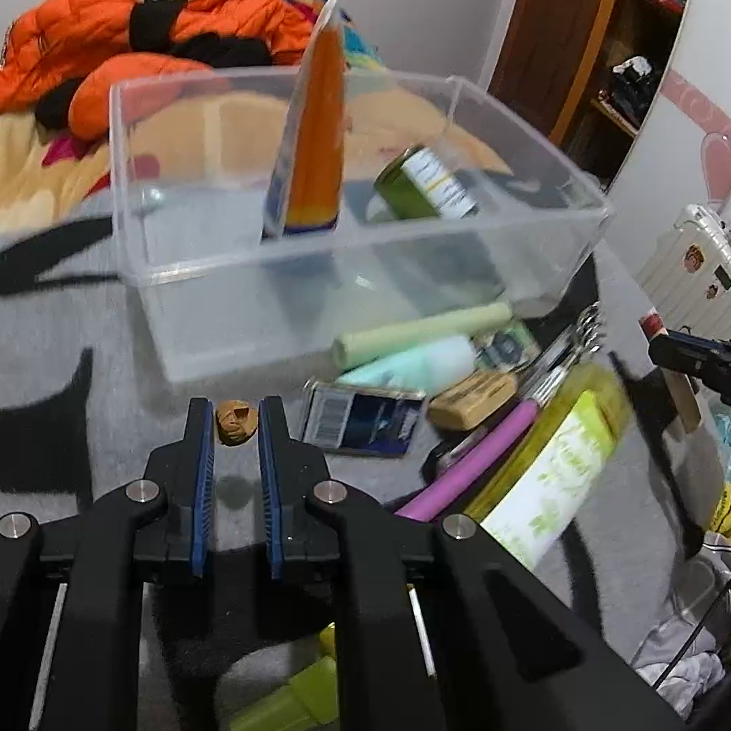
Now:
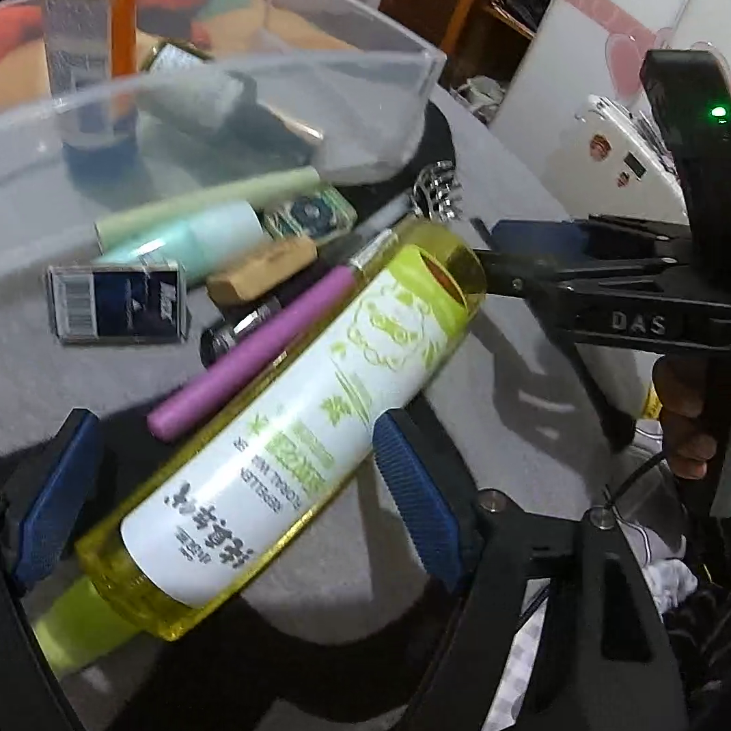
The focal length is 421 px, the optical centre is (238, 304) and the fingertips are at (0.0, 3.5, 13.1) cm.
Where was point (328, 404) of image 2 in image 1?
[533, 522]
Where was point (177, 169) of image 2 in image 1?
[395, 293]
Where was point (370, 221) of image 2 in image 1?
[544, 357]
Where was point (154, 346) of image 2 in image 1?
[381, 458]
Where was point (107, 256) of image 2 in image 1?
[353, 375]
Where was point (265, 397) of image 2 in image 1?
[493, 515]
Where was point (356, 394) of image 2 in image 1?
[551, 514]
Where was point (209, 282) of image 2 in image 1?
[431, 406]
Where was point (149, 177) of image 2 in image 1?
[375, 298]
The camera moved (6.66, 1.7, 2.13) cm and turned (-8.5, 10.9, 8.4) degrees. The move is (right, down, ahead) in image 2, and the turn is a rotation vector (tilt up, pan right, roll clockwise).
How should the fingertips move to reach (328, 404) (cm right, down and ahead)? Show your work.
Same point in image 1: (533, 522)
Lens distortion: too large to triangulate
Estimated depth ~ 11.4 cm
Right of the camera = (x - centre x) * depth / focal length = (328 - 238) * 11.4 / 421 = 2.4 cm
Down from the camera = (y - centre y) * depth / focal length = (404 - 304) * 11.4 / 421 = 2.7 cm
From the fingertips = (right, down, depth) - fingertips = (2.4, 2.7, 11.4) - (0.0, 3.5, 13.1) = (2.4, -0.8, -1.7) cm
Between the fingers? maybe
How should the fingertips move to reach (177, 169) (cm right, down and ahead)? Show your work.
Same point in image 1: (395, 293)
Lens distortion: too large to triangulate
Estimated depth ~ 16.6 cm
Right of the camera ~ -2.5 cm
Down from the camera ~ -5.6 cm
From the fingertips = (right, down, depth) - fingertips = (-2.5, -5.6, 16.6) - (0.0, 3.5, 13.1) = (-2.5, -9.1, 3.5) cm
Between the fingers? no
